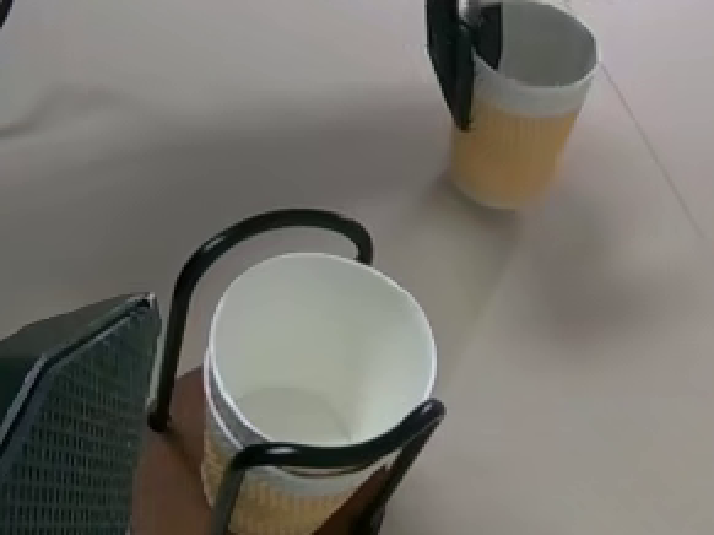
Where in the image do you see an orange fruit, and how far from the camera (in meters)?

Not visible

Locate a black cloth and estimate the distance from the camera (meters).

Not in view

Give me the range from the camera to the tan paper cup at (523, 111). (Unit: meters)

0.438

